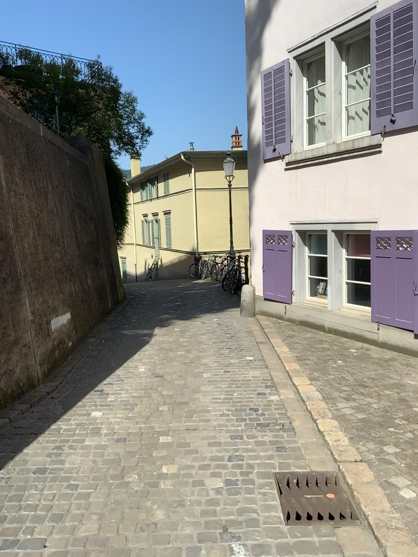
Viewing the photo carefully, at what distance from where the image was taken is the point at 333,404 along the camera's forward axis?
3.71m

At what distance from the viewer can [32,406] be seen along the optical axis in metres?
3.96

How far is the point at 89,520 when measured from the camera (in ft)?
7.66

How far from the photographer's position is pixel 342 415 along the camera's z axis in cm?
350

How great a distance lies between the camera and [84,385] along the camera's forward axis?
15.0 feet

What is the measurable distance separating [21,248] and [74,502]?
272 centimetres

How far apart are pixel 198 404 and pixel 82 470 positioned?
50.5 inches

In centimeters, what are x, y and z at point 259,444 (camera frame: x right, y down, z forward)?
(33, 114, 317)

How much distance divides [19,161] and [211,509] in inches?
154

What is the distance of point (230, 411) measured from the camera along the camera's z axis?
3.77 metres

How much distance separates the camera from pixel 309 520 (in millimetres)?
2307

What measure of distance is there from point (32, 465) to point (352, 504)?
1.93 meters

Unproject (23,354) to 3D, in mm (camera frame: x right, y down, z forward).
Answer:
(-1676, 702, 4203)

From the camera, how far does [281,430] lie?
337cm

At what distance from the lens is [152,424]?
354cm

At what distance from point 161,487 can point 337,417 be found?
149 centimetres

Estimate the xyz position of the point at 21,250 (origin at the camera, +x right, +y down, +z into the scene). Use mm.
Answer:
(-1811, -257, 4488)
